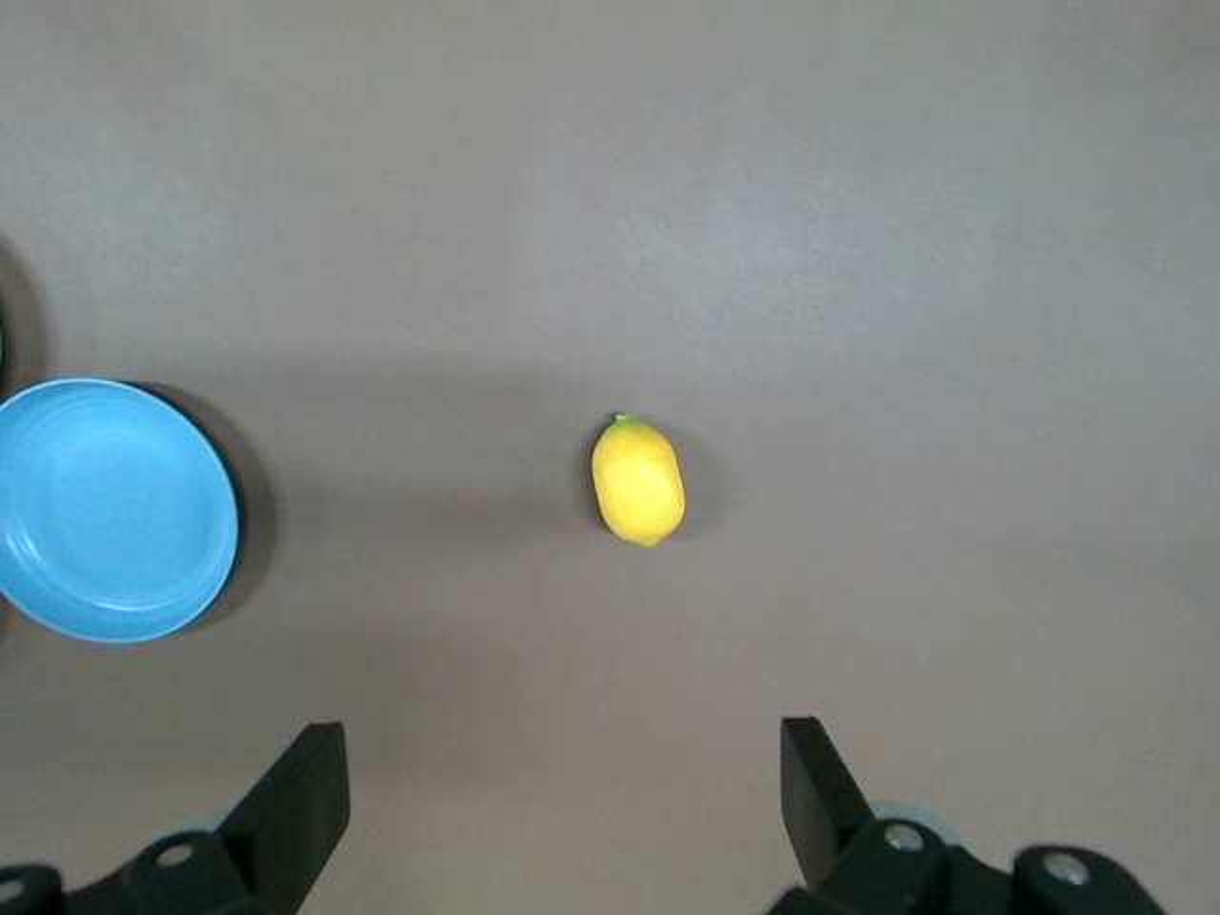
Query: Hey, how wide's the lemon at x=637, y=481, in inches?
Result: Best guess: 2.2 in.
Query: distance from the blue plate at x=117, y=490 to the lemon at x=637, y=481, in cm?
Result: Somewhere around 38.8 cm.
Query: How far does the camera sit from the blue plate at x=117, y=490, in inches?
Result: It's roughly 21.3 in from the lens.
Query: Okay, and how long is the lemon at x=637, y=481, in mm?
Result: I'd put the lemon at x=637, y=481 at 92 mm.
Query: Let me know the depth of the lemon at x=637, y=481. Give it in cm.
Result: 48.5 cm or so.
